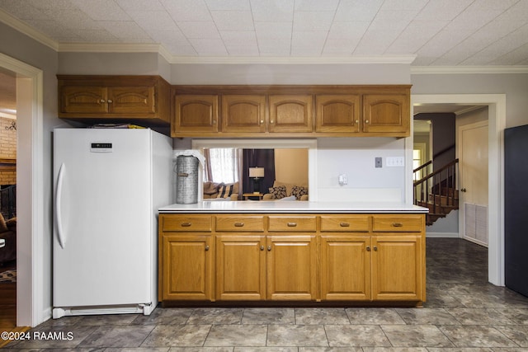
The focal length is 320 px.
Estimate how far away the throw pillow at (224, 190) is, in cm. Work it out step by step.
Endpoints: (216, 198), (233, 183)
Actual span: about 40.5 cm
Span in the image = sqrt((233 - 216)^2 + (198 - 183)^2) = 23 px
Distance = focal length * actual span / span in the image = 320 * 40.5 / 23 = 563.5 cm
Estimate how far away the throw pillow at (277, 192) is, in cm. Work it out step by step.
Endpoints: (269, 191), (286, 191)
Actual span: about 31.3 cm
Span in the image = 286 - 269 = 17 px
Distance = focal length * actual span / span in the image = 320 * 31.3 / 17 = 589.2 cm
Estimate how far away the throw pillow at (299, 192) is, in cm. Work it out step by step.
Endpoints: (291, 193), (308, 193)
Actual span: about 28.8 cm
Span in the image = 308 - 291 = 17 px
Distance = focal length * actual span / span in the image = 320 * 28.8 / 17 = 542.1 cm
